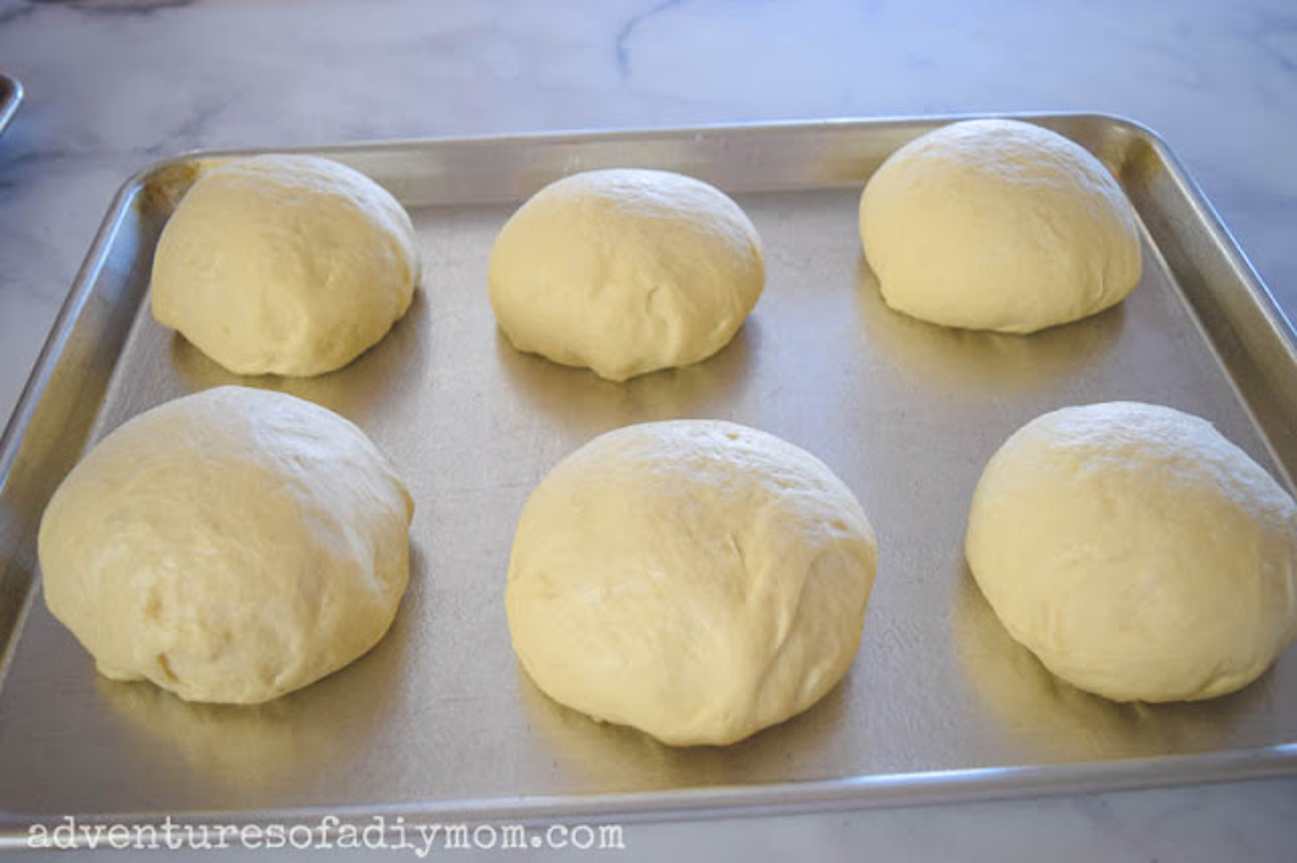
Prompt: will need to grip the round dough ball located at (227,545), how wide is it
No need to be exact.
Response: around 110 millimeters

